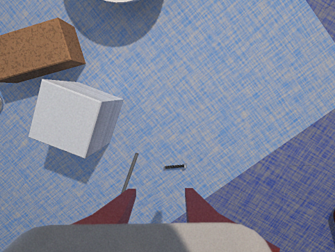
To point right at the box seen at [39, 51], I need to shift 3.6 inches to the left and 3.6 inches up.
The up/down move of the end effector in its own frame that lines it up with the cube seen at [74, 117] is 1.8 inches up.
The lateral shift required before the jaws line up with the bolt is 0.4 inches to the right.
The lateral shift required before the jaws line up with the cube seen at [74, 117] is 2.2 inches to the left.
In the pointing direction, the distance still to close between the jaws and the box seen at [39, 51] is 1.5 inches.
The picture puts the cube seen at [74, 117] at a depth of 4.7 inches.
